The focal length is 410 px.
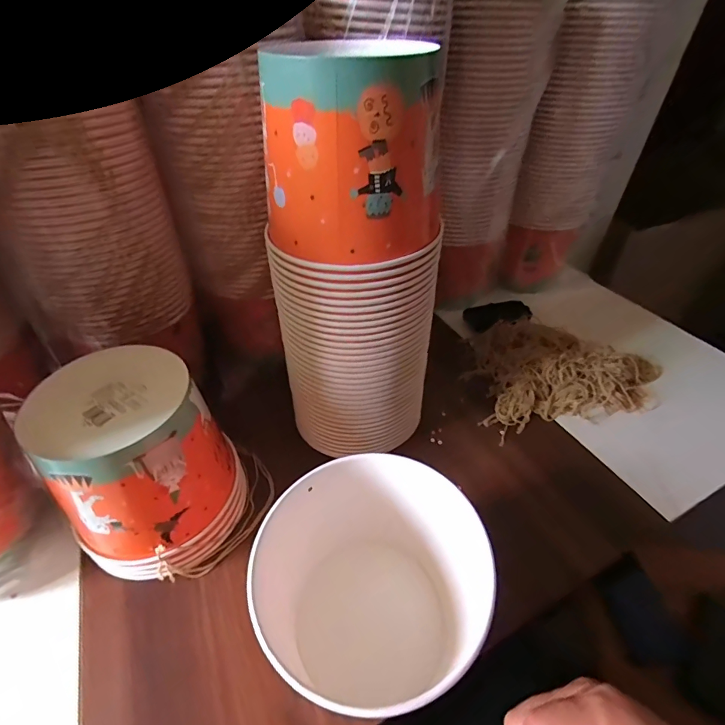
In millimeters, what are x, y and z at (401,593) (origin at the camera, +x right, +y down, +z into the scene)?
(35, 203, 357)

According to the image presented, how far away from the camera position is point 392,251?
325mm

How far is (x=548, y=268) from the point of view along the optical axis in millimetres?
744

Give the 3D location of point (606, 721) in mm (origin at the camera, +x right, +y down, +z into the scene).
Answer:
(120, 177, 200)

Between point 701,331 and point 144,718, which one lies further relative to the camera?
point 701,331

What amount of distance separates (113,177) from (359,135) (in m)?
0.259

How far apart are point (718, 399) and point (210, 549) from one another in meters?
0.887

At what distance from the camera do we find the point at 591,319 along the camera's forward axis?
0.852m

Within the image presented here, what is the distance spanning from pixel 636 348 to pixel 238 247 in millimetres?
782

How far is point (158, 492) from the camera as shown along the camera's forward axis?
338 mm

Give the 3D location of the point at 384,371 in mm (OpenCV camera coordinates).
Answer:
(24, 9, 433)

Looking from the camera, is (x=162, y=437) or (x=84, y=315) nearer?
(x=162, y=437)

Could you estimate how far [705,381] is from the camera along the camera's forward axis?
2.437ft

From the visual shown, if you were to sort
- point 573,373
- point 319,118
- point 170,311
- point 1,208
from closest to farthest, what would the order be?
point 319,118 < point 1,208 < point 170,311 < point 573,373

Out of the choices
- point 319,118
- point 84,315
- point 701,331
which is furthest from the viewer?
point 701,331

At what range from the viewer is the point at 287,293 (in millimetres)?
398

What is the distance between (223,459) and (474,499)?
0.287m

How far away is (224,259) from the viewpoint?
0.484 metres

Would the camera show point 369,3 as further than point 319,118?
Yes

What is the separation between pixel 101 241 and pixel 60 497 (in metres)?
0.236

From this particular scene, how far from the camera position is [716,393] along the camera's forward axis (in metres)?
0.744

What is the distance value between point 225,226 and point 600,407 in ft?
1.763

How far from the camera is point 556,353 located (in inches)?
22.89
